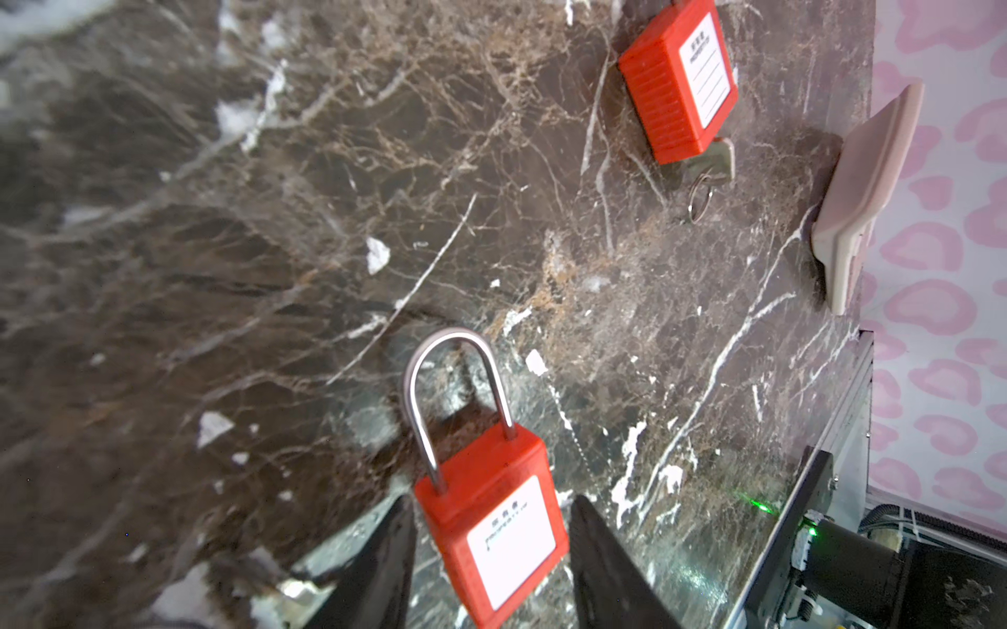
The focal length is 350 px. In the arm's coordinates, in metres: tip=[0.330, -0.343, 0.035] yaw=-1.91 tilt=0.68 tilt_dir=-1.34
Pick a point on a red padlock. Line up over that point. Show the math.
Red padlock: pixel (488, 499)
Going straight down, the gripper lands at: (474, 505)
Gap right in the image ≈ 0.004 m
Gap up in the image ≈ -0.001 m
Image right, in the arm's axes = (cos(yaw), sin(yaw)) = (cos(-1.91), sin(-1.91)) = (-0.333, -0.943)
Image up, in the arm's axes = (-sin(yaw), cos(yaw)) = (0.943, -0.333)
Move = gap right * image right + gap up * image up = 0.004 * (-0.333, -0.943) + (-0.001) * (0.943, -0.333) = (-0.002, -0.003) m
Target = tip + move = (0.330, -0.343) + (-0.002, -0.003) = (0.328, -0.346) m
Length of the move = sqrt((-0.002)^2 + (-0.003)^2) = 0.004 m
Already lined up (within 0.02 m)? 0.004 < 0.02, so yes
